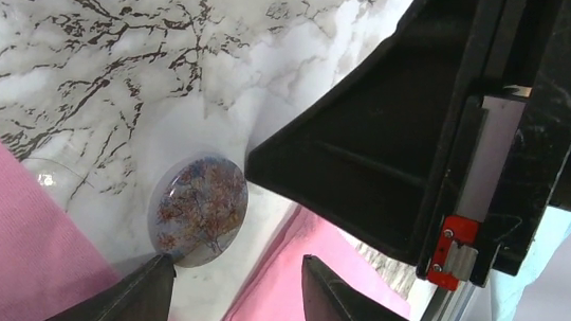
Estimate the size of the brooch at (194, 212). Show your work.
True span ≈ 4.2 cm
Edges: (171, 256), (224, 158)
Apparent span = √((224 − 171)² + (256 − 158)²) = 111 px
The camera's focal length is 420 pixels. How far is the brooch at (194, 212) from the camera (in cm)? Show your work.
Distance = focal length × true span ÷ apparent span = 420 × 4.2 ÷ 111 = 15.9 cm
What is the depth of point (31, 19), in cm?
10.6
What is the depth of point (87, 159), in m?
0.124
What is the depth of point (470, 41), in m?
0.095
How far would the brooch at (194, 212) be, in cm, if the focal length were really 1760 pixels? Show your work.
Distance = focal length × true span ÷ apparent span = 1760 × 4.2 ÷ 111 = 66.6 cm
